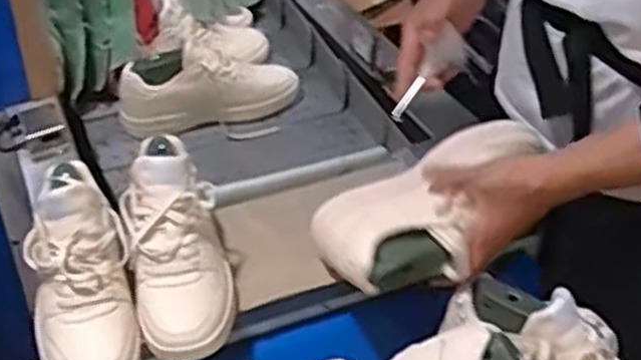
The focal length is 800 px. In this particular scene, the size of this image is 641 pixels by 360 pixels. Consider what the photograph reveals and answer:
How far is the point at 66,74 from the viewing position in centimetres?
116.1

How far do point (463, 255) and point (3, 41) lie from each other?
2.473 feet

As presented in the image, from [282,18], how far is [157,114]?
372mm

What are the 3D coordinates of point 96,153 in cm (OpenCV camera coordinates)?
(-32.4, -3.8, 114.0)

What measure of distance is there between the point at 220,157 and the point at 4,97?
357 mm

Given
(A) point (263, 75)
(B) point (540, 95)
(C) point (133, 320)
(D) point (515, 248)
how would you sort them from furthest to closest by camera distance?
(A) point (263, 75)
(D) point (515, 248)
(B) point (540, 95)
(C) point (133, 320)

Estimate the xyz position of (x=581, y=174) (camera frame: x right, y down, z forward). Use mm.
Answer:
(240, -5, 774)

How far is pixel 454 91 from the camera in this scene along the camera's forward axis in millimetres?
1090

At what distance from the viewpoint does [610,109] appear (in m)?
0.818

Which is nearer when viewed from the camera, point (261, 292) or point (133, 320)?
point (133, 320)

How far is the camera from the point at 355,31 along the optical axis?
1.225 metres

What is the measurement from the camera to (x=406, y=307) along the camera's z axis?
0.926 meters

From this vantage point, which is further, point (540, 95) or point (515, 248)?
point (515, 248)

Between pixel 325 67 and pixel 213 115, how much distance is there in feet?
0.666

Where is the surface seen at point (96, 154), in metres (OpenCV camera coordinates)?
(-0.324, -0.036, 1.138)

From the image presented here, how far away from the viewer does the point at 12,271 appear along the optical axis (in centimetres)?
136.0

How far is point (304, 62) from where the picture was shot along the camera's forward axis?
1.317 m

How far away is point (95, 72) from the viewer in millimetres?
1178

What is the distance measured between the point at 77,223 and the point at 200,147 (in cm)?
43.4

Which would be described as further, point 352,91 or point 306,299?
point 352,91

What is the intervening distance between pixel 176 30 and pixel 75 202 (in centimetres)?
50.3

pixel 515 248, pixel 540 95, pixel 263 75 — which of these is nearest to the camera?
pixel 540 95

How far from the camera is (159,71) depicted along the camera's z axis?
3.674 feet
